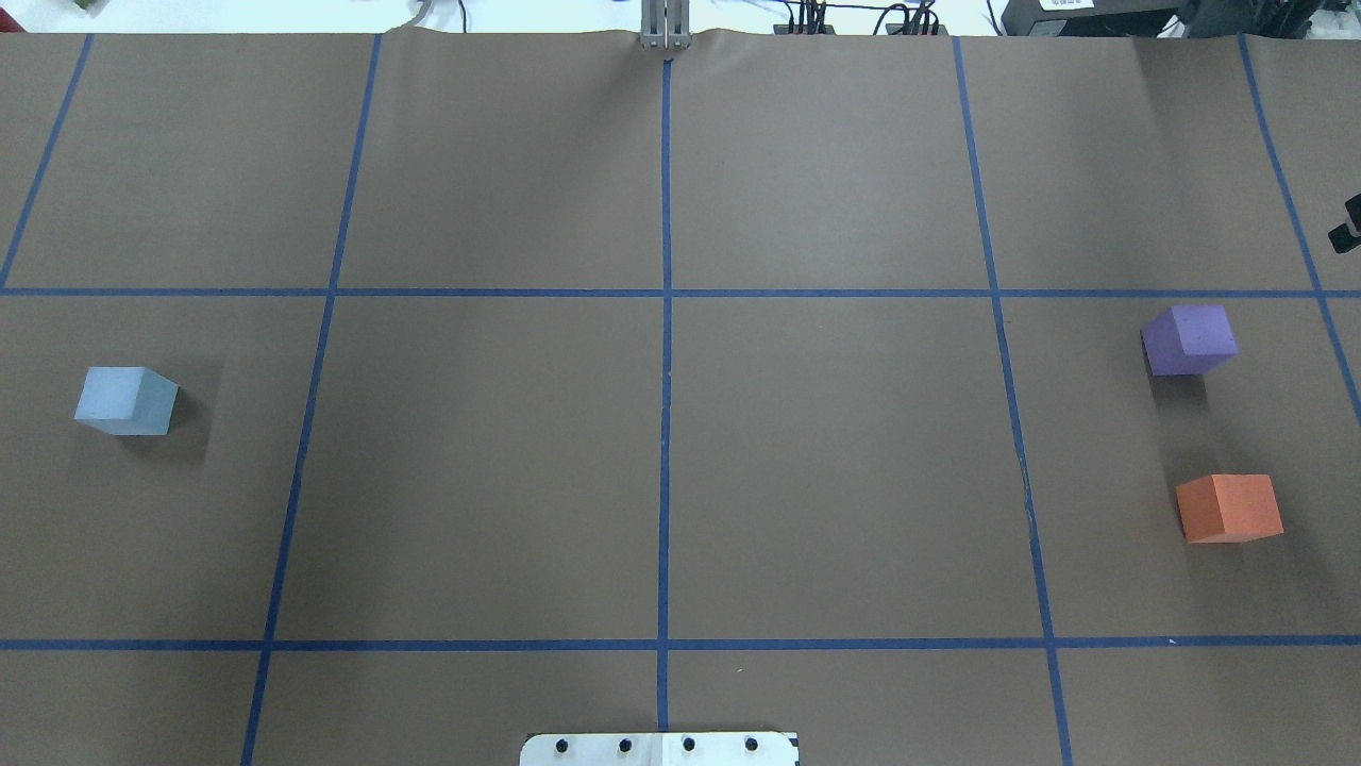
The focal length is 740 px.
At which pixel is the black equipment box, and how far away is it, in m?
(1263, 18), 1.148 m
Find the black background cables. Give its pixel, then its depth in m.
(812, 13), 1.131 m
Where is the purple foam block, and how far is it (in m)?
(1180, 339), 0.820 m
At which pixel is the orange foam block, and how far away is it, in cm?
(1213, 509), 76.1 cm
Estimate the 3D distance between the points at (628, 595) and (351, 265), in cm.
51.9
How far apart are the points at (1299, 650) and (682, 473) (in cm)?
66.3
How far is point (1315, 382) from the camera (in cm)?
86.9
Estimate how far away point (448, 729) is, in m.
0.730
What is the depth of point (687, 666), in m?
0.752
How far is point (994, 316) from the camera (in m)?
0.894
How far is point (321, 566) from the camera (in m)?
0.784
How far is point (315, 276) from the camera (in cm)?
90.1
